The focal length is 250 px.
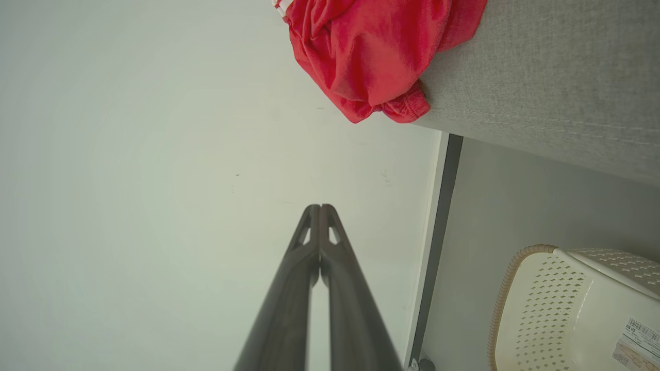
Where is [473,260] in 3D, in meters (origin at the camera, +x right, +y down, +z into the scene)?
(0.387, 0.147, 0.667)

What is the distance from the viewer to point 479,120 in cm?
20.2

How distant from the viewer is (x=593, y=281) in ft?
1.233

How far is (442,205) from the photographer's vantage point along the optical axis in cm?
72.8

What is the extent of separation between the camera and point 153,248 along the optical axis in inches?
26.85

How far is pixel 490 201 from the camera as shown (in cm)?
59.2

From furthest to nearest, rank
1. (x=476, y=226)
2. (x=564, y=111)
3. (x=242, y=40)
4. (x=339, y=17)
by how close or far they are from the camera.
(x=476, y=226), (x=242, y=40), (x=339, y=17), (x=564, y=111)

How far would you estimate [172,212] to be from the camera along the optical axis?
645 millimetres

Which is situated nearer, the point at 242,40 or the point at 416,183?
the point at 242,40

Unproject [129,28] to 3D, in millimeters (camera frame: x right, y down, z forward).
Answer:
(-396, -352, 468)

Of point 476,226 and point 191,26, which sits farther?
point 476,226

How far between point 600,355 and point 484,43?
1.811 feet

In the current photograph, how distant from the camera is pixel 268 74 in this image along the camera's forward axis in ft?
1.770

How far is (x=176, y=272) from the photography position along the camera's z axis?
72.4cm

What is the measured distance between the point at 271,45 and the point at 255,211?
0.392 meters

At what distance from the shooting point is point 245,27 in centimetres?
49.5

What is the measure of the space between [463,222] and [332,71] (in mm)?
620

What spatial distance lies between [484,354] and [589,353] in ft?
0.888

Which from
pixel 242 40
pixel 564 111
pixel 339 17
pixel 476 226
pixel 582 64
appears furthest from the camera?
pixel 476 226

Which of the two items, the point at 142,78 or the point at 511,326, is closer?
the point at 511,326

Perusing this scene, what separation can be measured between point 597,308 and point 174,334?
1098mm

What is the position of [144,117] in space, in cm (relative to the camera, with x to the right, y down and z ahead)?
(-41.3, -19.8, 54.2)

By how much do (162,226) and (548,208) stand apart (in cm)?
88.3
